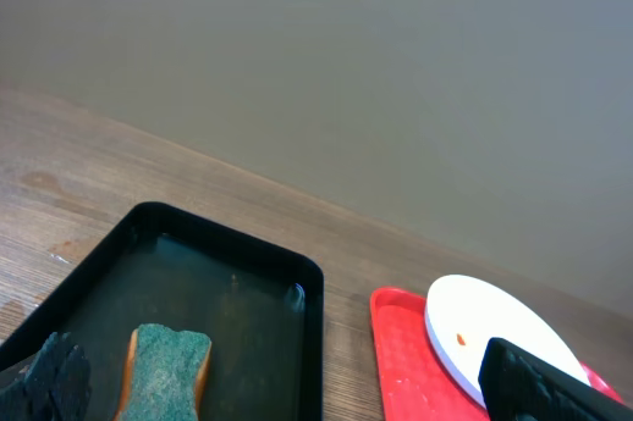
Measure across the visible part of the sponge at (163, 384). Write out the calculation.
Real span ≈ 4.8 cm
Edge pixels: (122, 380), (203, 389)
Span in the image = √((203 - 122)² + (389 - 380)²) = 81 px
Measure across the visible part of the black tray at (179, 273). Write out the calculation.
Real span ≈ 21.1 cm
Edge pixels: (26, 319), (322, 321)
Span in the image = √((322 - 26)² + (321 - 319)²) = 296 px
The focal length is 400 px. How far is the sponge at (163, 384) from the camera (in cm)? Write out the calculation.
Depth = focal length · real span / span in the image = 400 · 4.8 / 81 = 23.7 cm
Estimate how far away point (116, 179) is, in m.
0.458
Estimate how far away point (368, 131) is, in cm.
57.7
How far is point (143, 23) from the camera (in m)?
0.533
